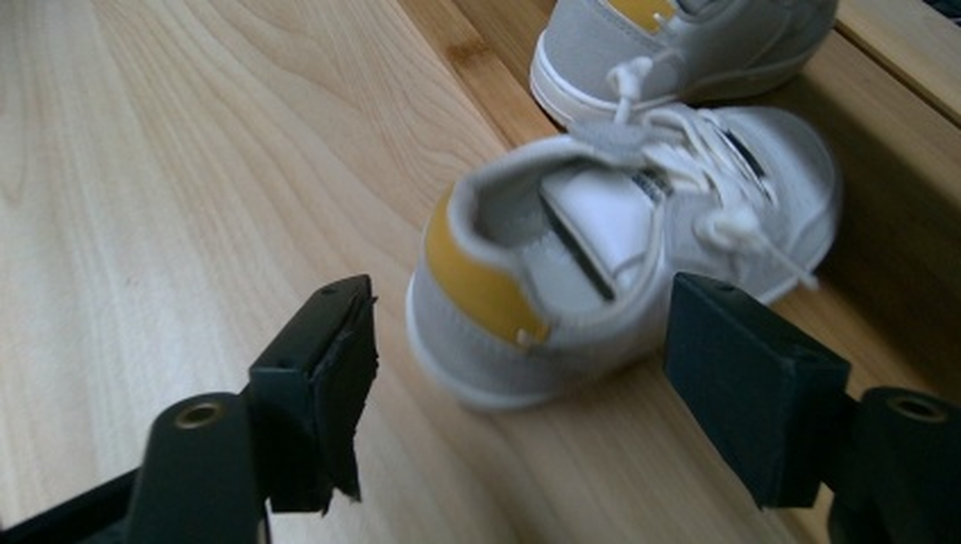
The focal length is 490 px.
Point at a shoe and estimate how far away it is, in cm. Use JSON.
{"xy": [649, 53], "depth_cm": 18.7}
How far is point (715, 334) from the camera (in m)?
0.08
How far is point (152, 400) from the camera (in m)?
0.16
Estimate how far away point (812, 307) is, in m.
0.19
